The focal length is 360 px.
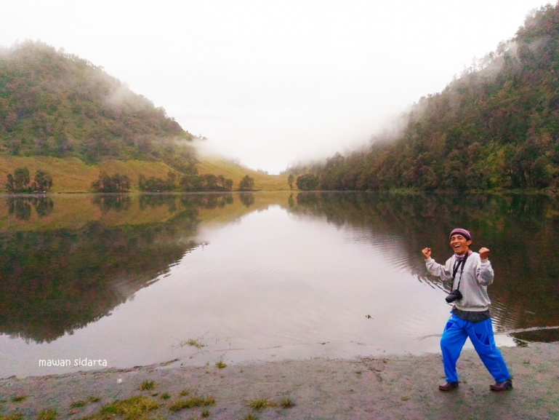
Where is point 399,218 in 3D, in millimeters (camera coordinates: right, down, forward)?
(14334, 1066, 42890)

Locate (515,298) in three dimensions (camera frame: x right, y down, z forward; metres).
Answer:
(8.83, 3.30, 13.45)

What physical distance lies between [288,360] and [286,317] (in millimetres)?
3751

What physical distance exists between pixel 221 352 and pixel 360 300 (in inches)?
259

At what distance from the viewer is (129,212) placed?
59.1 metres

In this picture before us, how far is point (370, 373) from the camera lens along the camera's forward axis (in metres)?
7.53

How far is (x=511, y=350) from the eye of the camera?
8.72 metres

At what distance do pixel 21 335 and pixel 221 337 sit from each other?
6252mm

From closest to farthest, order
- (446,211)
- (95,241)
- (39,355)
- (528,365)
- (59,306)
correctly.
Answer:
(528,365) < (39,355) < (59,306) < (95,241) < (446,211)

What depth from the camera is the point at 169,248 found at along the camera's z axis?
25.5m

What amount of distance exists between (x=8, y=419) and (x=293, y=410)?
4.76 meters

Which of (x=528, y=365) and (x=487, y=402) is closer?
(x=487, y=402)

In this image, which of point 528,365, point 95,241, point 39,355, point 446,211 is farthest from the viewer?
point 446,211

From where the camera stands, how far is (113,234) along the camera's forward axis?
32609mm

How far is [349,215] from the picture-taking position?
159 ft

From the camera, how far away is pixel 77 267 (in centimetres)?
2023

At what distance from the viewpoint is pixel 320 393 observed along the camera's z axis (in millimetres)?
6661

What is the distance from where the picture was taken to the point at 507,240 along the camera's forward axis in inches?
1008

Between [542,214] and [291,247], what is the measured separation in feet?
113

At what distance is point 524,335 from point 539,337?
0.34 meters

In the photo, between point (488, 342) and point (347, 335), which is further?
point (347, 335)

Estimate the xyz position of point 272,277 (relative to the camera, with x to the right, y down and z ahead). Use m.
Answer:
(-0.37, 3.44, 18.23)

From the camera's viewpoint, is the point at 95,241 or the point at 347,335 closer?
the point at 347,335
